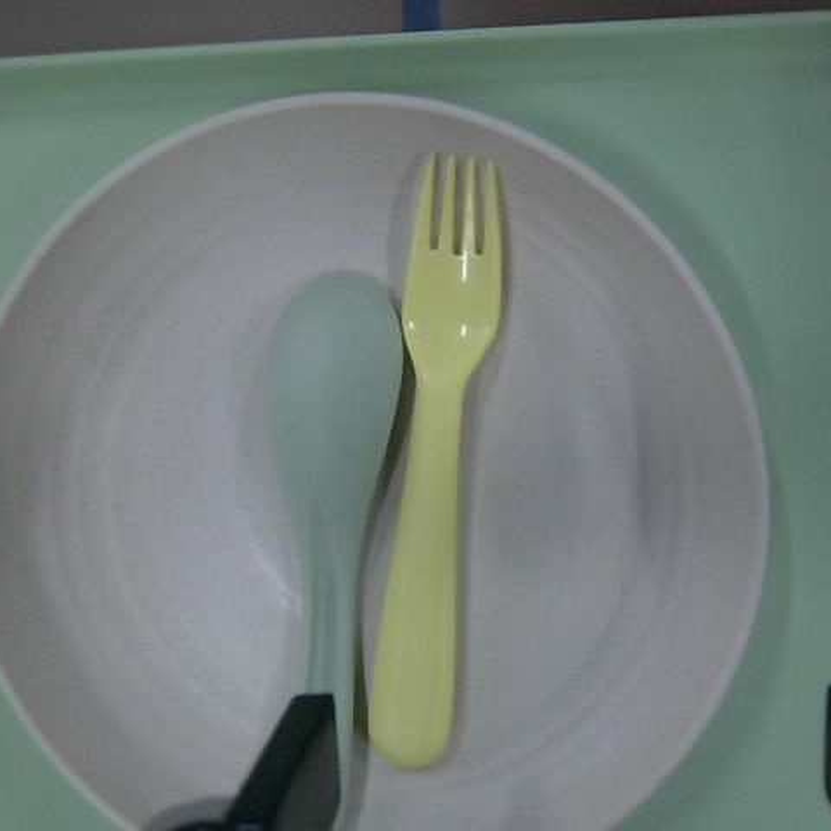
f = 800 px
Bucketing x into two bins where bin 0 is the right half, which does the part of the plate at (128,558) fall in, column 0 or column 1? column 1
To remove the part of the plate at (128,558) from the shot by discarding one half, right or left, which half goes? left
